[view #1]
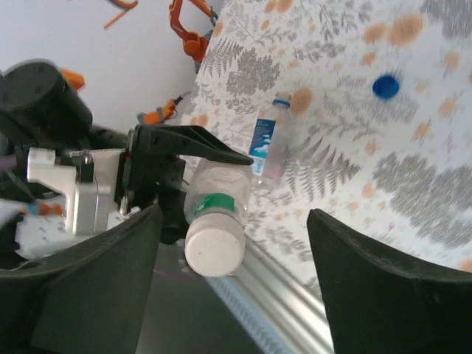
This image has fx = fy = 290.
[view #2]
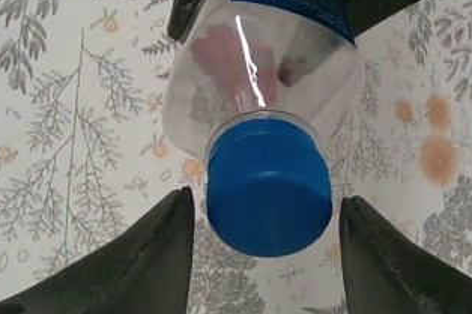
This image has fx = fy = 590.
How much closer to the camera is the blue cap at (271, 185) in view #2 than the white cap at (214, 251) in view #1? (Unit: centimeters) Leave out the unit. 5.4
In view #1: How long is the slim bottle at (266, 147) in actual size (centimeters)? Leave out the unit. 15.5
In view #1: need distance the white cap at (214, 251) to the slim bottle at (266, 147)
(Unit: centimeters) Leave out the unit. 29.3
